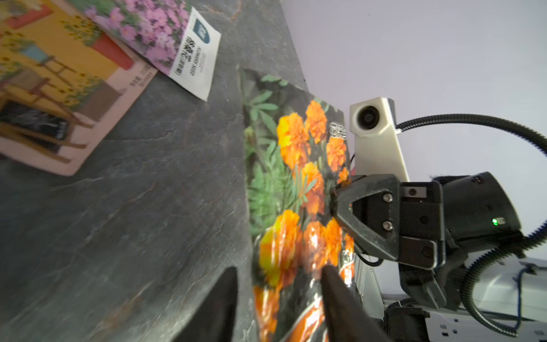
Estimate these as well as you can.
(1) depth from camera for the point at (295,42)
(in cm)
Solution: Approximately 53.8 centimetres.
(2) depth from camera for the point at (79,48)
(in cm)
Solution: Approximately 13.5 centimetres.
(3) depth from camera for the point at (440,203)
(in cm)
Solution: Approximately 13.8 centimetres.
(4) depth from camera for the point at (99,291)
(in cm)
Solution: Approximately 11.9 centimetres.
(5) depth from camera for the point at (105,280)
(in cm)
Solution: Approximately 12.2 centimetres.
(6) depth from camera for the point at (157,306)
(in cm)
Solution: Approximately 14.1 centimetres.
